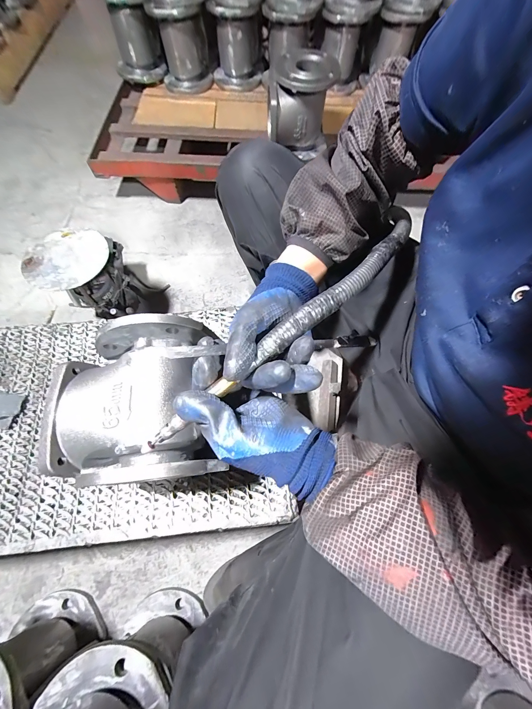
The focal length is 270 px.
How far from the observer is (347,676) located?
184 mm

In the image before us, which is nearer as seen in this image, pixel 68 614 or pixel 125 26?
pixel 68 614

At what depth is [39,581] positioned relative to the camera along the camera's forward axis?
53.6 centimetres

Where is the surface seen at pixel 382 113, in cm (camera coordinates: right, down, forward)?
(10.4, -21.6, 24.2)

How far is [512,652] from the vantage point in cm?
16.7

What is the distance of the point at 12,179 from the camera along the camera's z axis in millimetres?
896

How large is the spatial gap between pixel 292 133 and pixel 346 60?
0.425m

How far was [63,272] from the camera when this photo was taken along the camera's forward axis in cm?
54.0

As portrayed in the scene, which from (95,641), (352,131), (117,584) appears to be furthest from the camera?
(117,584)

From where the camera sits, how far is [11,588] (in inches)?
20.92

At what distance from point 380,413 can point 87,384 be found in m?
0.370

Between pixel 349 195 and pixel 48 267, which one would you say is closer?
pixel 349 195

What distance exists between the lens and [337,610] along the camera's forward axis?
0.208 m

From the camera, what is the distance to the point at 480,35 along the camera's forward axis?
0.561ft

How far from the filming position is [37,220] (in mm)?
885

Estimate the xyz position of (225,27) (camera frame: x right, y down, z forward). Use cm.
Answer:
(-13.6, -109.7, 90.7)

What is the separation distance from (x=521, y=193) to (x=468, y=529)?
22.7 cm

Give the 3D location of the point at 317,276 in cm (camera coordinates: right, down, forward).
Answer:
(6.0, -9.0, 31.2)

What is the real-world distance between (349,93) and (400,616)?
56.86 inches

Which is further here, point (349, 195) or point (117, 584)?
point (117, 584)

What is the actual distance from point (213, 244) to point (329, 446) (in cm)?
82.0

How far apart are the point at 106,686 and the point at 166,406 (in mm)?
346

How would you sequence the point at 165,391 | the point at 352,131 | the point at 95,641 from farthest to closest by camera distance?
the point at 95,641
the point at 165,391
the point at 352,131
